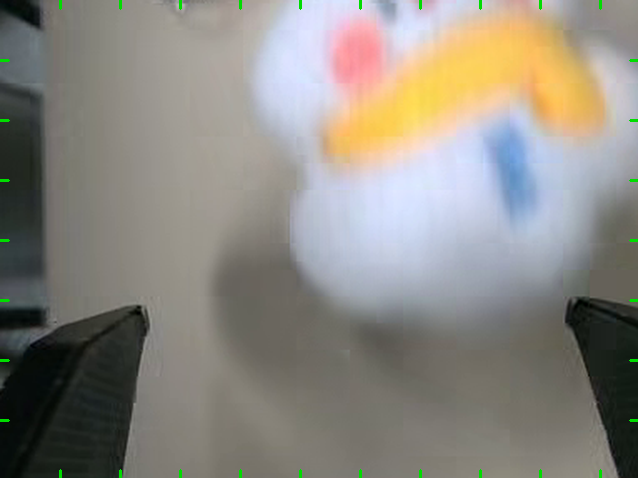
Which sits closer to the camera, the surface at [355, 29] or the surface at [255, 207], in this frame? surface at [355, 29]
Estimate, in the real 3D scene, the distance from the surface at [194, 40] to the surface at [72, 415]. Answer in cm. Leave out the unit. 8.9
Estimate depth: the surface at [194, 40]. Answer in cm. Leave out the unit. 13.7
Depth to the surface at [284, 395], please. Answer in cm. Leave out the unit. 13.2
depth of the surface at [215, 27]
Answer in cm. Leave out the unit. 13.6
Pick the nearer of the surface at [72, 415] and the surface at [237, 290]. surface at [72, 415]
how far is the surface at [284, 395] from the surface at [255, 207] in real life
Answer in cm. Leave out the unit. 3.9
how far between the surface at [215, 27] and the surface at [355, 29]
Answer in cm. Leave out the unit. 4.0
